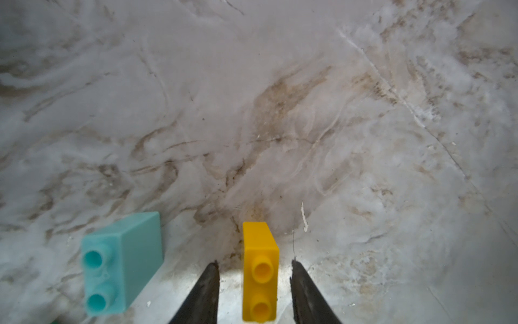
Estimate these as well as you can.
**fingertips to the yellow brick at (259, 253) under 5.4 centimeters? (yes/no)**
yes

